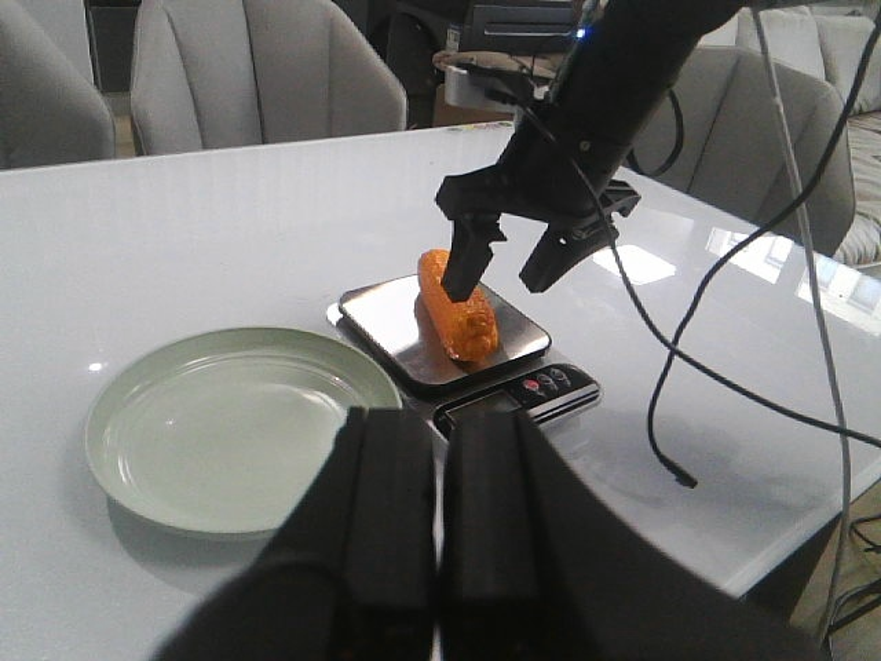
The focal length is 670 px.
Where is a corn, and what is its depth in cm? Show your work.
Position in the image: (465, 327)
Edges: (430, 317), (481, 292)
Size in the image = sqrt((481 - 430)^2 + (317 - 292)^2) = 57 px
Actual size: about 4.3 cm
Distance = focal length * actual size / size in the image = 670 * 4.3 / 57 = 50.5 cm
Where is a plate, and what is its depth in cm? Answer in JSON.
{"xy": [209, 437], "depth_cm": 44.7}
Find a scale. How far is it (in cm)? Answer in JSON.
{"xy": [525, 375], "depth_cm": 52.1}
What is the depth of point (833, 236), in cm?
101.7
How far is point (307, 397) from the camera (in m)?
0.494
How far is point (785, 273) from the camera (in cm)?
79.6
